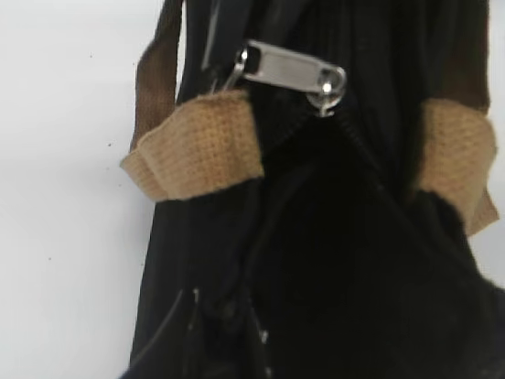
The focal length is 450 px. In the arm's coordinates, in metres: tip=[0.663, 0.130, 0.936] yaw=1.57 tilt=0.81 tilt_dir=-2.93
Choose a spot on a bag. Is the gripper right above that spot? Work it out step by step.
Bag: at (262, 345)
Where the gripper would land: (271, 363)
Gap right in the image ≈ 0.014 m (as if seen from straight overhead; perspective puts the point's pixel left of the landing spot)
Gap up in the image ≈ -0.009 m (as if seen from straight overhead; perspective puts the point's pixel above the landing spot)
Image right, in the arm's axes = (cos(yaw), sin(yaw)) = (cos(1.57), sin(1.57)) = (0.001, 1.000)
Image up, in the arm's axes = (-sin(yaw), cos(yaw)) = (-1.000, 0.001)
Move = gap right × image right + gap up × image up = 0.014 × (0.001, 1.000) + (-0.009) × (-1.000, 0.001) = (0.009, 0.014) m
Goal = tip + move = (0.663, 0.130) + (0.009, 0.014) = (0.672, 0.144) m
Length of the move = √(0.009² + 0.014²) = 0.017 m
Lined up (within 0.02 m)? 0.017 < 0.02, so yes
